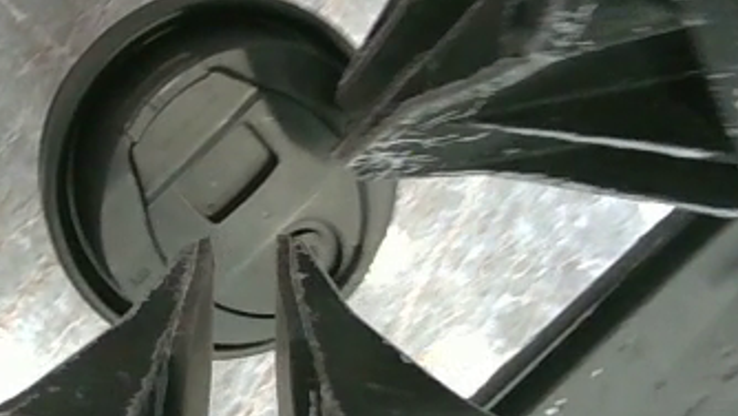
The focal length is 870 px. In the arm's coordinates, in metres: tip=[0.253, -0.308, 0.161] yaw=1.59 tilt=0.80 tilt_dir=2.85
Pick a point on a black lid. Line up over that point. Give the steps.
Black lid: pixel (191, 129)
Where the gripper would land: (189, 219)
Offset right in the image ≈ 0.000 m
Offset up in the image ≈ 0.020 m
Image right, in the arm's axes = (cos(yaw), sin(yaw)) = (cos(1.59), sin(1.59)) = (-0.019, 1.000)
Image up, in the arm's axes = (-sin(yaw), cos(yaw)) = (-1.000, -0.019)
Move = offset right × image right + offset up × image up = 0.000 × (-0.019, 1.000) + 0.020 × (-1.000, -0.019) = (-0.020, 0.000) m
Goal = tip + move = (0.253, -0.308) + (-0.020, 0.000) = (0.233, -0.308) m
Distance to move = √((-0.020)² + 0.000²) = 0.02000 m
Already lined up (within 0.02 m)? 0.02000 ≥ 0.02, so no
